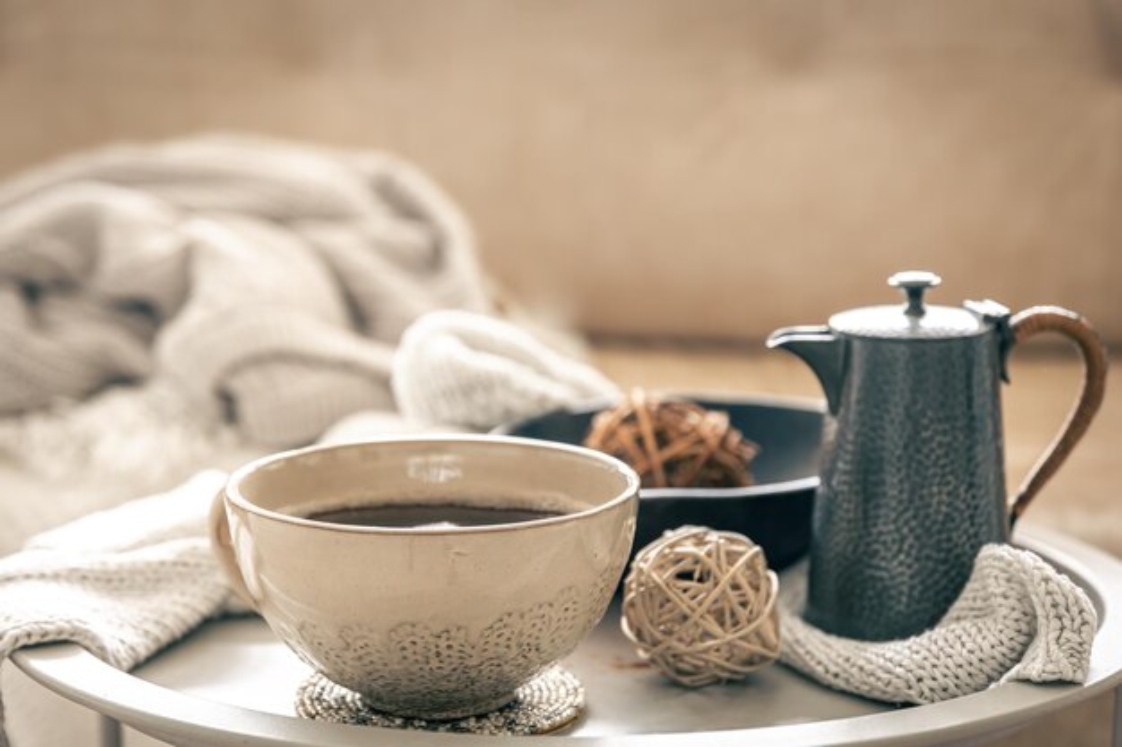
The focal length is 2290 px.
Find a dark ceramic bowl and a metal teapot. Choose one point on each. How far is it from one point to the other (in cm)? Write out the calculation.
Dark ceramic bowl: pixel (724, 504), depth ≈ 94.2 cm
Metal teapot: pixel (918, 452), depth ≈ 89.0 cm
Gap across the image ≈ 7.5 cm
Depth gap = 94.2 - 89.0 = 5.2 cm
Total distance = √(gap across the image² + depth gap²) = √(7.5² + 5.2²) = 9.1 cm
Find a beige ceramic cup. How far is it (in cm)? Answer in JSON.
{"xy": [438, 575], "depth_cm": 77.9}
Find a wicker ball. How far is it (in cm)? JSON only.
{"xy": [674, 443], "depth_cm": 100.0}
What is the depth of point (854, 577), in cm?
90.6
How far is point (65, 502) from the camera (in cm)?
127.5
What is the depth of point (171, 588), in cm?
93.2
